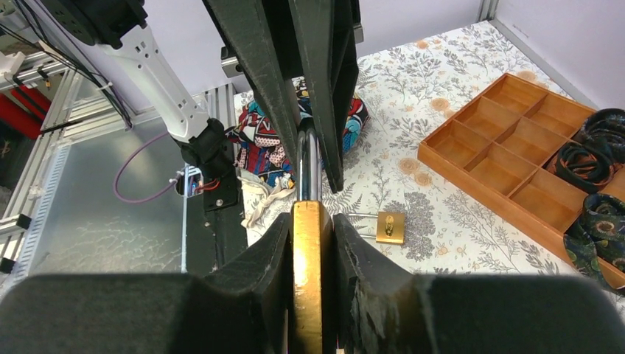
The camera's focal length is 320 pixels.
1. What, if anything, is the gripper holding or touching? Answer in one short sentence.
The gripper is holding a brass-coloured padlock by its metal shackle.
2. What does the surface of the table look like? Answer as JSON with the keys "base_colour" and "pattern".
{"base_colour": "white", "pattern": "floral or leafy"}
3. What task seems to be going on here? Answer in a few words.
Picking up and moving padlocks
4. How far from the camera would you say point (259, 276) is? Measure in inches.
Approximately 3.1 inches.
5. how far is it point (574, 161) to the wooden compartment tray seen at (509, 158)
Measure in inches.
Approximately 3.5 inches.
